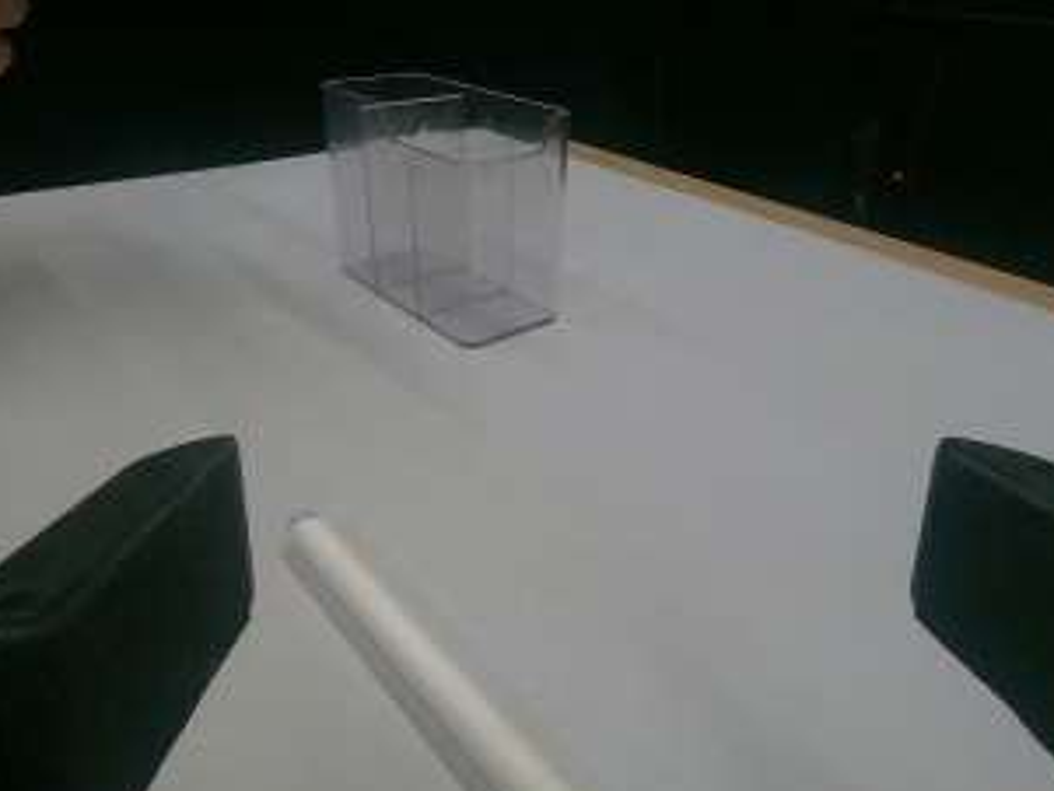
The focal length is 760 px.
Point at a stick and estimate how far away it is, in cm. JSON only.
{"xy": [432, 684], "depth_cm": 19.0}
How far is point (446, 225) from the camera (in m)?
0.334
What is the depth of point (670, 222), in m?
0.529
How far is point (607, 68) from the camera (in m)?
1.483
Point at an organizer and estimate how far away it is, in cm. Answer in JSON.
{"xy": [446, 201], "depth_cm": 32.8}
